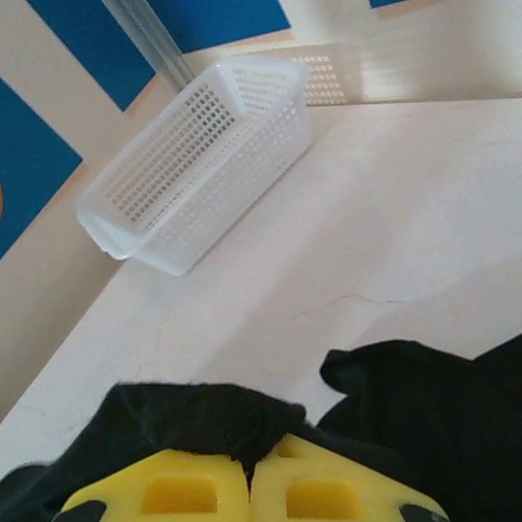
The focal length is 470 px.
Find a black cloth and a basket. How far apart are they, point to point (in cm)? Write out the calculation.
Black cloth: at (513, 437), depth: about 28.5 cm
Basket: at (242, 159), depth: about 57.7 cm
Gap in the image plane: about 30.2 cm
Depth gap = 57.7 - 28.5 = 29.2 cm
Straight-line distance = sqrt(gap in the image plane^2 + depth gap^2) = sqrt(30.2^2 + 29.2^2) = 42.0 cm
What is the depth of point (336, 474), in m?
0.072
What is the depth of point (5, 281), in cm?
70.8
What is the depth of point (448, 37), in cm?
51.3
